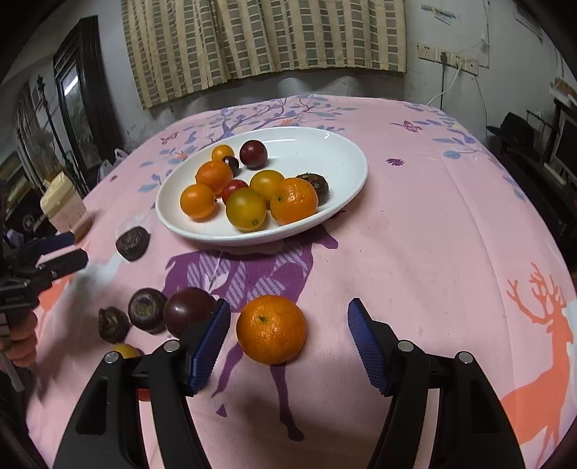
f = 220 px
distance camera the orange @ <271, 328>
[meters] 0.117 m
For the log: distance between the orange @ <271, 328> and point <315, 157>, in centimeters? 25.1 cm
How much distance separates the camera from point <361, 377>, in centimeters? 11.5 cm
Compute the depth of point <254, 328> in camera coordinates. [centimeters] 12.0 cm
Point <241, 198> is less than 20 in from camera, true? yes
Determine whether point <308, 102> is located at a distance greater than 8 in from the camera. yes
